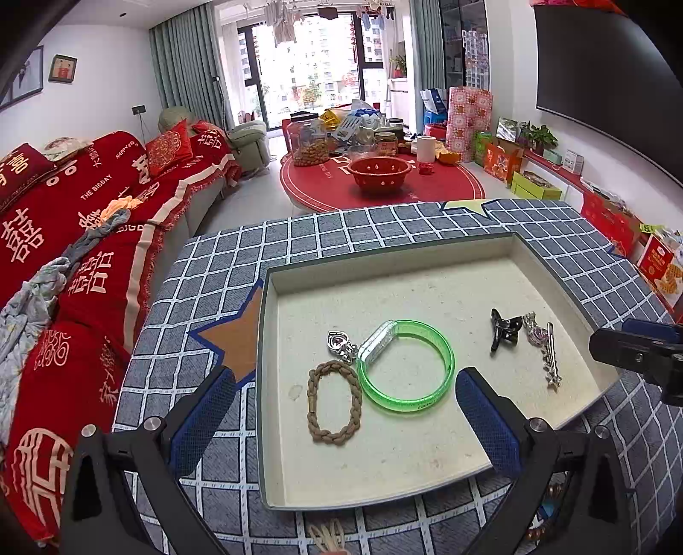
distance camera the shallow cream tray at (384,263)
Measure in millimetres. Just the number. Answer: 268
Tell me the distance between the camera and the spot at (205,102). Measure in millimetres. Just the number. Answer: 2141
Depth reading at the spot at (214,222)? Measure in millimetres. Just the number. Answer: 1663
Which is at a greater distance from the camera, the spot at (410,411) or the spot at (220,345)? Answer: spot at (220,345)
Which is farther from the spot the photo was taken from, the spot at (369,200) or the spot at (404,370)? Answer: spot at (369,200)
